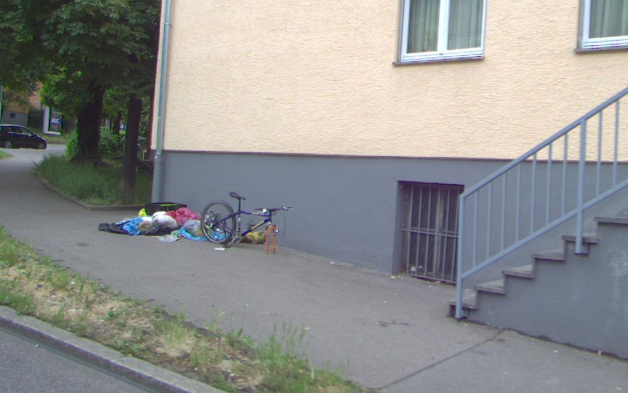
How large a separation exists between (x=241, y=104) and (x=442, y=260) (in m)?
4.20

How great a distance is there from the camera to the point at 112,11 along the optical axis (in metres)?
11.0

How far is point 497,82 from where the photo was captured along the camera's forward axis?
696 cm

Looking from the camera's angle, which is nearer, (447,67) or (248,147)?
(447,67)

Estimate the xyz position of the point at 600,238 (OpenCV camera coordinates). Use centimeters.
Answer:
(252, 36, 493)

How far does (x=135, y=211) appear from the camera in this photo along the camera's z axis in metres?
12.5

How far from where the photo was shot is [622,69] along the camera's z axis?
6.01 m

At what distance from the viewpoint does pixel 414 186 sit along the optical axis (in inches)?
311

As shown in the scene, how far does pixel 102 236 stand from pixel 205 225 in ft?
4.61

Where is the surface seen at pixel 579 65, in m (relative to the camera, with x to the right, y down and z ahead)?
(2.97, -1.41, 6.28)

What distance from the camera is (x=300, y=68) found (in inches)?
358

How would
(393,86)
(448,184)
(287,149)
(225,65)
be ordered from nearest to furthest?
(448,184) < (393,86) < (287,149) < (225,65)

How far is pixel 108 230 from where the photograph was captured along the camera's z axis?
9.53 metres

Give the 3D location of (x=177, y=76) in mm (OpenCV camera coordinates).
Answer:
(-2314, -2014, 11008)

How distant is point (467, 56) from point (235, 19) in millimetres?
4367

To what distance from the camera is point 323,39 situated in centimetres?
884

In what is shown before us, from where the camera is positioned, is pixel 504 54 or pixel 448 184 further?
pixel 448 184

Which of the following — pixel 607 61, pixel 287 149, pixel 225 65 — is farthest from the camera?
pixel 225 65

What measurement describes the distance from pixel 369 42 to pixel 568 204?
408 cm

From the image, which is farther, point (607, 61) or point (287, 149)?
point (287, 149)

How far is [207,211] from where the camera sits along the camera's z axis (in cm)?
925

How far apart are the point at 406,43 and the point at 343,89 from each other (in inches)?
43.4

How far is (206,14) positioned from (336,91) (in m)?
3.24
